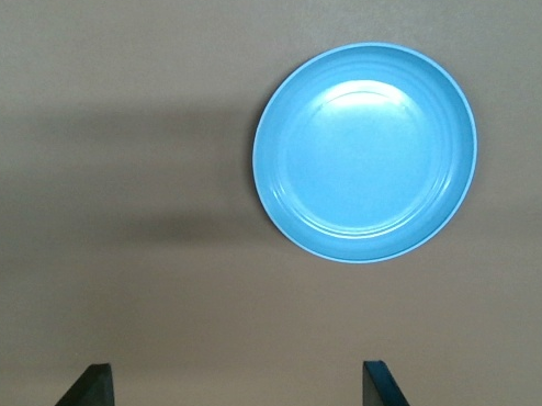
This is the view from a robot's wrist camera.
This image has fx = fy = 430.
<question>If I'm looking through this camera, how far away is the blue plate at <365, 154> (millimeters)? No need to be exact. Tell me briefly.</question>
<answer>397 mm from the camera.</answer>
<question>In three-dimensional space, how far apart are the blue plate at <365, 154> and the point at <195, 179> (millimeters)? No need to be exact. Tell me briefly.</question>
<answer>Roughly 163 mm.</answer>
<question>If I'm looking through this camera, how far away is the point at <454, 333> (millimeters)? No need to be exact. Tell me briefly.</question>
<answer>457 mm.</answer>
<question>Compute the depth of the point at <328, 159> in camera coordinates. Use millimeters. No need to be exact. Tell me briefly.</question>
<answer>Around 398 mm.</answer>
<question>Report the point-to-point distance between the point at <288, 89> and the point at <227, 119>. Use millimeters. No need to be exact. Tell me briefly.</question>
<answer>About 64 mm apart.</answer>
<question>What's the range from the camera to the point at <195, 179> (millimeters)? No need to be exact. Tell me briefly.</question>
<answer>Somewhere near 409 mm.</answer>
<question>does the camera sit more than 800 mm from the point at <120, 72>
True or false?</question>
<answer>false</answer>
